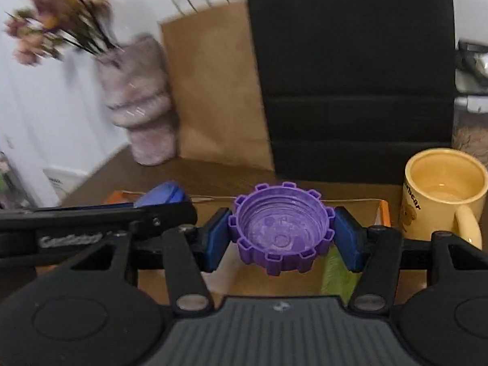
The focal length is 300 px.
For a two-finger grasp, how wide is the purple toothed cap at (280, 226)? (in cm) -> ~4.5cm.
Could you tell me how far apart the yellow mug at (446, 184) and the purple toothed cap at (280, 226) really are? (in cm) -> ~25.7cm.
